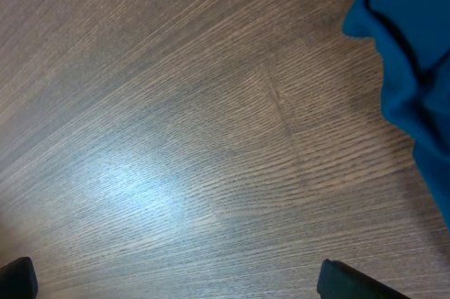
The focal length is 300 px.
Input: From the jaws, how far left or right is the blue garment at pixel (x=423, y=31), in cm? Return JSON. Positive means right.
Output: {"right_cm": 10.7}
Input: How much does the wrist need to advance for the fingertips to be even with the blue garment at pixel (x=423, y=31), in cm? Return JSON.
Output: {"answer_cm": 7.4}
